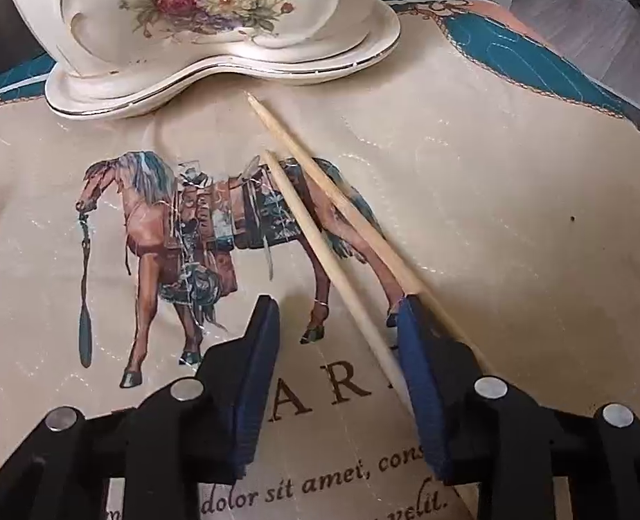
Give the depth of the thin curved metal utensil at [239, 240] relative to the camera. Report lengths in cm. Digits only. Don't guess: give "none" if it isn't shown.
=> none
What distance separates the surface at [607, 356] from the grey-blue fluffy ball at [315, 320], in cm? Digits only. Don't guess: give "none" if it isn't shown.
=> none
Give a pixel on a horse-print mat, and its distance along the optical axis in cm. Don't guess: give "none" if it isn't shown.
=> [535, 196], 15.3 cm
Work out how far the surface at [638, 266] is from the surface at [39, 401]. Report lengths in cm. Digits only.
=> 22.2
